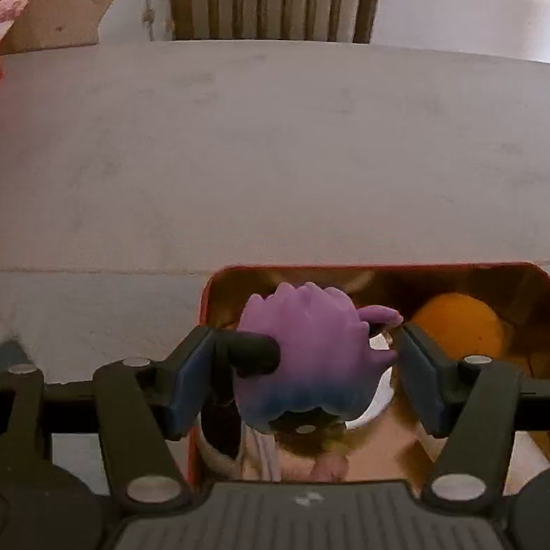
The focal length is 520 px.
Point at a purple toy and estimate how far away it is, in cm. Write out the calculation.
Location: (329, 367)
Endpoints: (312, 410), (323, 288)
Size in pixels = sqrt((323 - 312)**2 + (410 - 288)**2) = 122 px
Actual size ~ 3.5 cm
Distance = focal length * actual size / size in pixels = 520 * 3.5 / 122 = 14.9 cm
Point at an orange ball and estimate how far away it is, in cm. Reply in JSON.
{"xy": [460, 324], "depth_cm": 23.8}
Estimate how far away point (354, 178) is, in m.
0.399
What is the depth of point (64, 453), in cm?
23.2
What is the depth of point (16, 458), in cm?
5.9
